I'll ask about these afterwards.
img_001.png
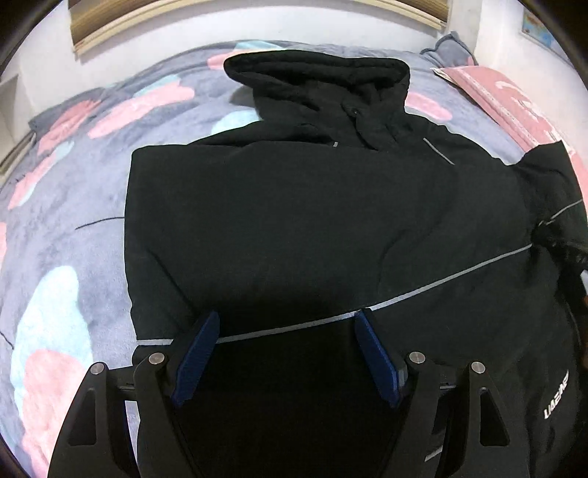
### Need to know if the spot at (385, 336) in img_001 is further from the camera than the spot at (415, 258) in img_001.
No

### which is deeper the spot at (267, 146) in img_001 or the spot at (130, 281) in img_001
The spot at (267, 146) in img_001

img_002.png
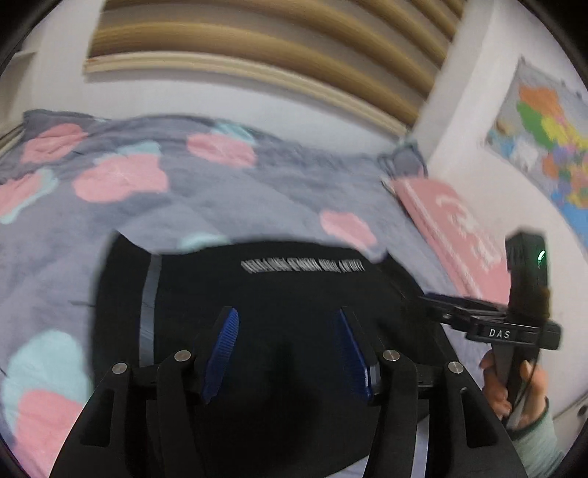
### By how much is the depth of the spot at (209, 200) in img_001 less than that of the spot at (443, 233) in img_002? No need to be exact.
52 cm

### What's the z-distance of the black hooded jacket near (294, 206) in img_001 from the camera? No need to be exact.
13 cm

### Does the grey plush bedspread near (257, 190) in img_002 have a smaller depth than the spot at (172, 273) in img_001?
No

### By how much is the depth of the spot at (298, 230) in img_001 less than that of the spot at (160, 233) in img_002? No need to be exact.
22 cm

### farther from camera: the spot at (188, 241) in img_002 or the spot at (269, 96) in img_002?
The spot at (269, 96) in img_002

